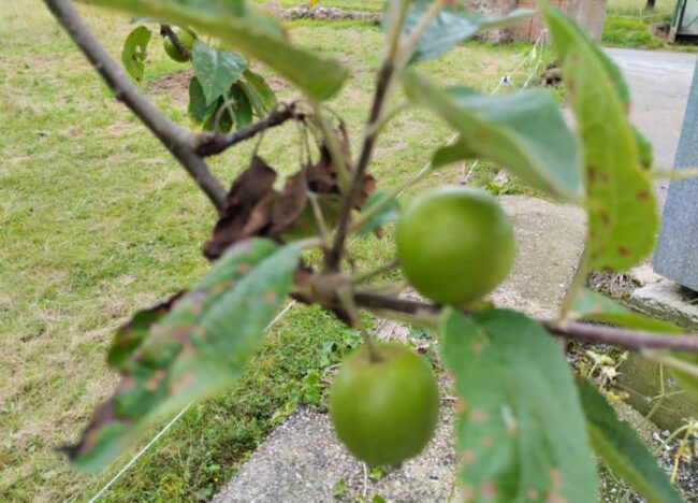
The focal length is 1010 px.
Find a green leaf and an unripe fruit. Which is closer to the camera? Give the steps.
Green leaf: pixel (607, 153), depth ≈ 25.9 cm
Unripe fruit: pixel (384, 404), depth ≈ 28.6 cm
Compare the depths: 25.9 < 28.6
Closer: green leaf
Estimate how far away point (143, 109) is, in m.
0.306
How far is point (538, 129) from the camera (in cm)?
24.9
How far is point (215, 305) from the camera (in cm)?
26.4
